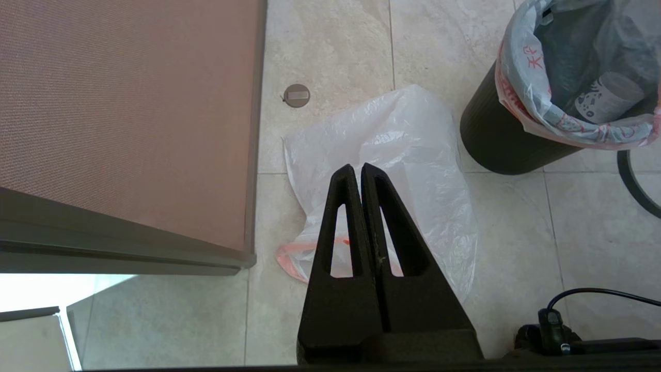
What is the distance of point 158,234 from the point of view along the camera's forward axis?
0.946 ft

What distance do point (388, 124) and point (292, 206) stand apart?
255 millimetres

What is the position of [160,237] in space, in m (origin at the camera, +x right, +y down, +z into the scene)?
(-0.144, 0.038, 0.294)

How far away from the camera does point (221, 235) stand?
49.8 cm

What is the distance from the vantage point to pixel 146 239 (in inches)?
10.64

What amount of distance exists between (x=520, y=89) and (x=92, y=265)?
1.729 feet

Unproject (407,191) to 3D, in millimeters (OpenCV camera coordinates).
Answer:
(131, -2, 559)

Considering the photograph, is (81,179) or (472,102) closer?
(81,179)

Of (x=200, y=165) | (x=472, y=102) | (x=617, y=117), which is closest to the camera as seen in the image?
(x=200, y=165)

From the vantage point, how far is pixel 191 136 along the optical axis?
0.40 metres

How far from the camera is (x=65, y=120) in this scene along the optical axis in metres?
0.21

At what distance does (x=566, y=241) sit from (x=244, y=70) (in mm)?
719

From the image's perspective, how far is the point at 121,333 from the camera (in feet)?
2.07

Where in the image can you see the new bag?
[392, 171]

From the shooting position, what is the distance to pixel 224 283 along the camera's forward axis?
2.134ft

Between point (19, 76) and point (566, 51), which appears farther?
point (566, 51)

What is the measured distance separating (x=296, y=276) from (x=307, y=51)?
1.712 ft

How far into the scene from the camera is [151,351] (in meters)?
0.62
